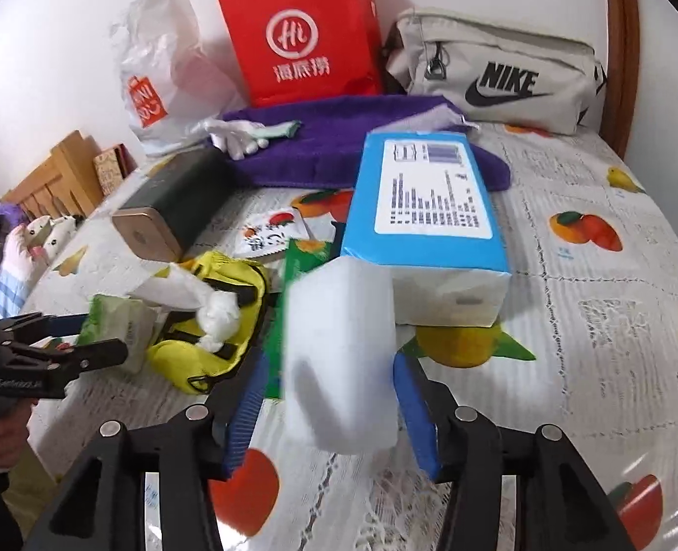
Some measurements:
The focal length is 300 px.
**Which one is less deep in the scene, the surface at [172, 77] or the surface at [277, 374]?**
the surface at [277, 374]

**Which one is less deep in the scene, the surface at [260, 21] or the surface at [203, 132]?**
the surface at [260, 21]

**Which one is less deep in the scene, the surface at [412, 280] or the surface at [157, 162]?**
the surface at [412, 280]

**distance camera the surface at [435, 219]
Roughly is fine.**
157 millimetres

